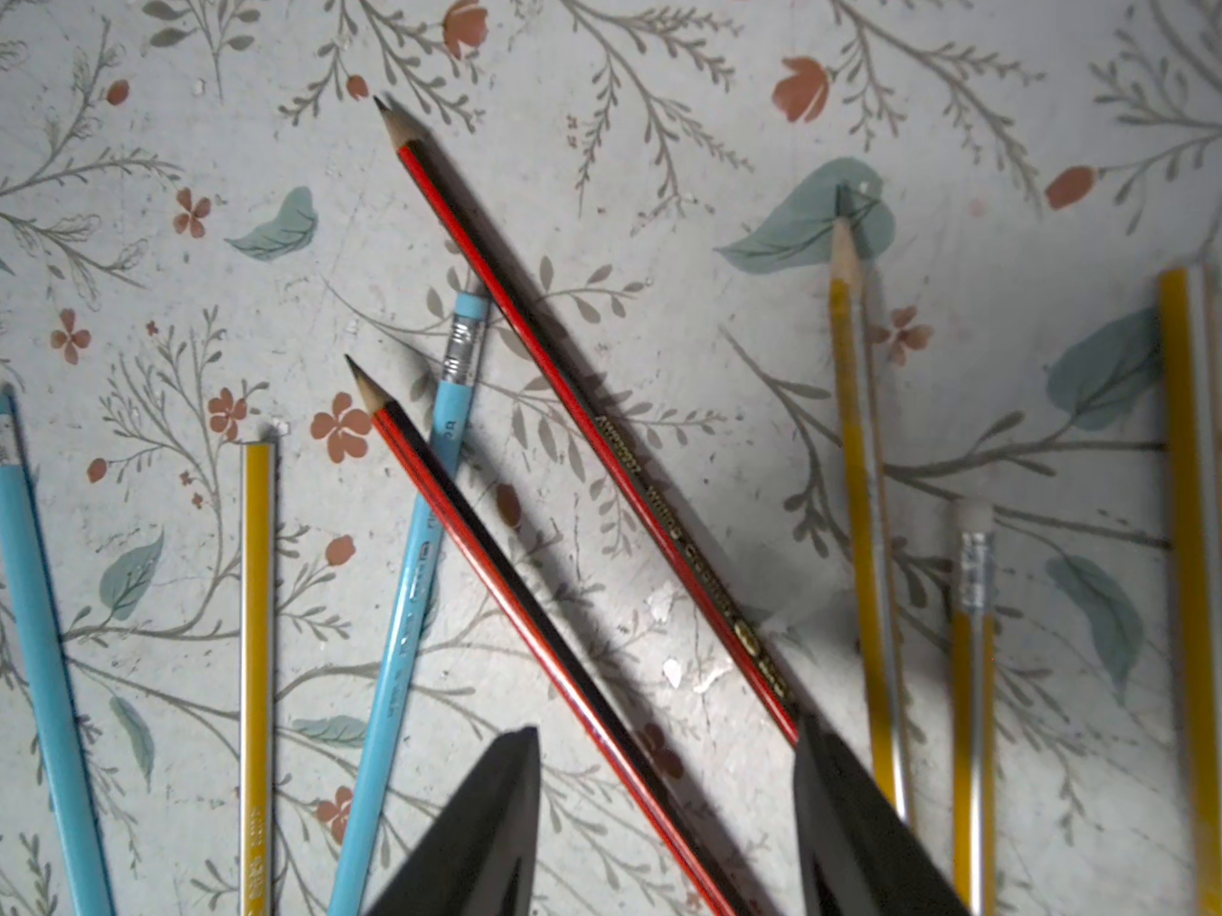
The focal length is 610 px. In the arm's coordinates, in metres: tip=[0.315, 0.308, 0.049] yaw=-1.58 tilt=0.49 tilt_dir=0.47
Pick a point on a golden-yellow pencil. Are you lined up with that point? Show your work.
Golden-yellow pencil: at (1184, 288)
Spot straight below the gripper: (719, 661)
Error right in the image ≈ 0.081 m
Error up in the image ≈ 0.072 m
Image right, in the arm's axes = (cos(yaw), sin(yaw)) = (cos(-1.58), sin(-1.58)) = (-0.009, -1.000)
Image up, in the arm's axes = (-sin(yaw), cos(yaw)) = (1.000, -0.009)
Move = error right * image right + error up * image up = 0.081 * (-0.009, -1.000) + 0.072 * (1.000, -0.009) = (0.071, -0.082) m
New position = tip + move = (0.315, 0.308) + (0.071, -0.082) = (0.386, 0.226) m
Distance to move = sqrt(0.071^2 + (-0.082)^2) = 0.108 m
Lined up (within 0.02 m)? 0.108 >= 0.02, so no
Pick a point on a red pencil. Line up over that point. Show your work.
Red pencil: at (455, 514)
Spot straight below the gripper: (719, 661)
Error right in the image ≈ -0.057 m
Error up in the image ≈ 0.029 m
Image right, in the arm's axes = (cos(yaw), sin(yaw)) = (cos(-1.58), sin(-1.58)) = (-0.009, -1.000)
Image up, in the arm's axes = (-sin(yaw), cos(yaw)) = (1.000, -0.009)
Move = error right * image right + error up * image up = -0.057 * (-0.009, -1.000) + 0.029 * (1.000, -0.009) = (0.030, 0.057) m
New position = tip + move = (0.315, 0.308) + (0.030, 0.057) = (0.345, 0.365) m
Distance to move = sqrt(0.030^2 + 0.057^2) = 0.064 m
Lined up before moving (within 0.02 m)? 0.064 >= 0.02, so no
